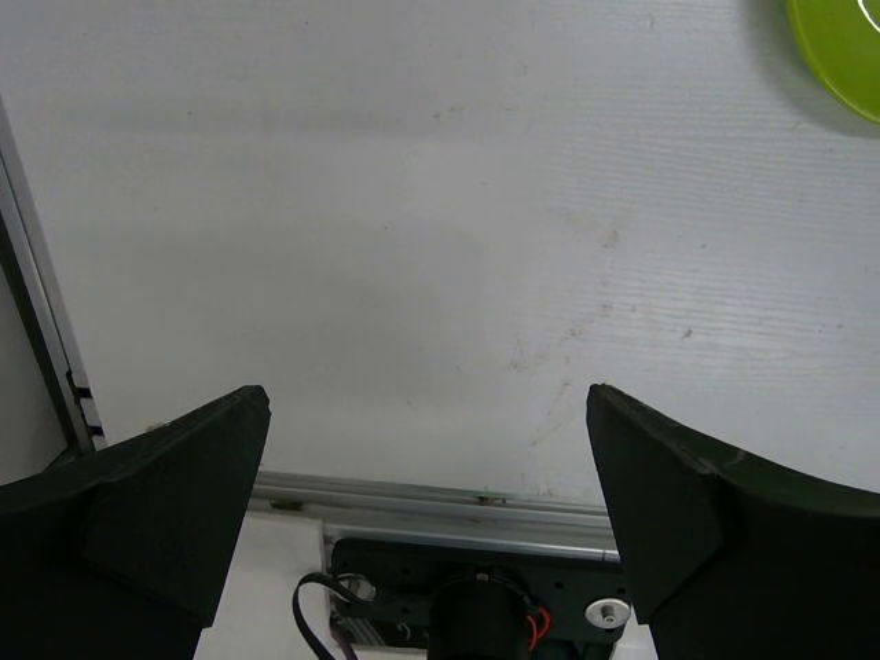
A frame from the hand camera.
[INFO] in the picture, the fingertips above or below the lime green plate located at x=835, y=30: Below
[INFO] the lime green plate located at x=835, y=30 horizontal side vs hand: Right
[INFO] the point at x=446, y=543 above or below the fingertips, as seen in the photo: Below
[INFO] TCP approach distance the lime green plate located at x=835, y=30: 12.8 centimeters
